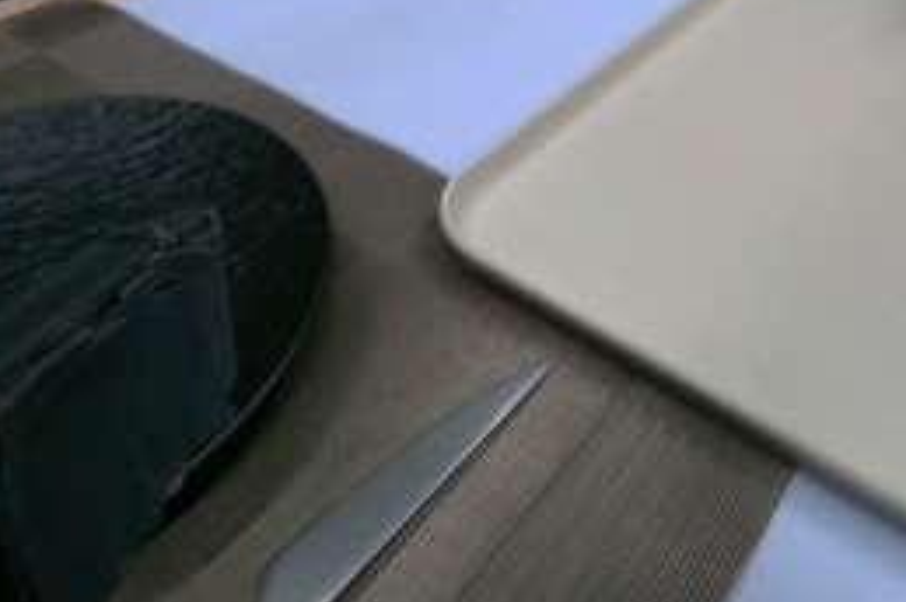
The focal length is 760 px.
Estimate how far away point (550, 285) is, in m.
0.260
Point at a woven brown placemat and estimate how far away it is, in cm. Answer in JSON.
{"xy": [589, 530], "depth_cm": 19.9}
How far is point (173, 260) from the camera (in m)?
0.074
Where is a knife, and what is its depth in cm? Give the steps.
Position in the image: (337, 544)
Opposite edges: (372, 474), (412, 514)
Span in pixels = sqrt((412 - 372)^2 + (514 - 474)^2) = 57 px
Real span: about 1.6 cm
Distance = focal length * real span / span in pixels = 760 * 1.6 / 57 = 21.3 cm
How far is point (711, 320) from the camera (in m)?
0.249
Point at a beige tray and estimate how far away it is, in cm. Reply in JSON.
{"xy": [746, 208], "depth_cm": 29.0}
